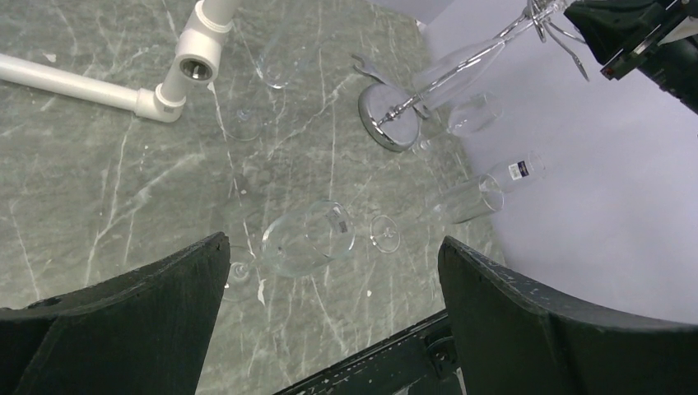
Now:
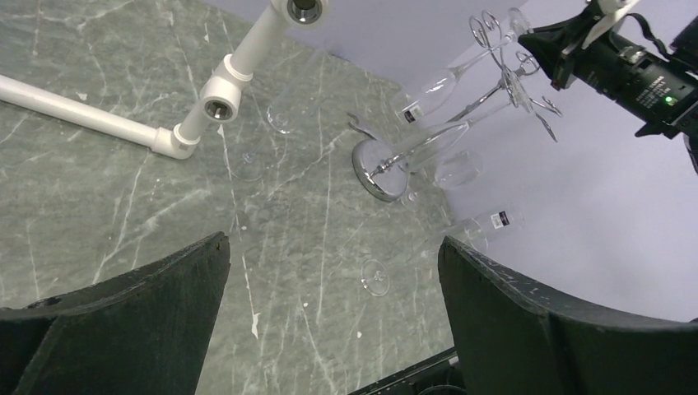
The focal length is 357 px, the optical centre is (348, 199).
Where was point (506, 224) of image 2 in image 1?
[525, 175]
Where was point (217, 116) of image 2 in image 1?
[196, 76]
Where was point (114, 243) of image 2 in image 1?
[105, 219]
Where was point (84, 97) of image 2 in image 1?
[53, 58]
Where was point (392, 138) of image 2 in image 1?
[402, 80]
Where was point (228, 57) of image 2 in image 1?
[199, 4]
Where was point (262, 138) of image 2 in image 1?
[258, 91]
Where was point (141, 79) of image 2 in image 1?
[115, 32]
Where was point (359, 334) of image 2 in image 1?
[369, 293]
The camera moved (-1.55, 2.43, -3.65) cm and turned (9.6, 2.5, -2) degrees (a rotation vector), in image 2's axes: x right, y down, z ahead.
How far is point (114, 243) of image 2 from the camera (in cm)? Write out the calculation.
Same point in image 1: (105, 219)
Lens distortion: small
With the camera's turn undone = (105, 219) rotated by (-9.6, -2.5, 2) degrees = (74, 272)
Shift in x = 74 - 114 = -40 px
Pixels from centre = 74 - 348 = -274 px
Depth = (focal length * move right - pixels from centre * move ahead) / shift = (357 * (-1.55) - (-274) * (-3.65)) / (-40) = (-553.35 - 1000.1) / (-40) = -1553.45 / (-40) = 38.8 cm
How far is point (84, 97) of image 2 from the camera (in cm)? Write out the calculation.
Same point in image 1: (53, 58)
Lens distortion: small
With the camera's turn undone = (53, 58) rotated by (-9.6, -2.5, 2) degrees = (47, 110)
Shift in x = 47 - 84 = -37 px
Pixels from centre = 47 - 348 = -301 px
Depth = (focal length * move right - pixels from centre * move ahead) / shift = (357 * (-1.55) - (-301) * (-3.65)) / (-37) = (-553.35 - 1098.65) / (-37) = -1652 / (-37) = 44.6 cm
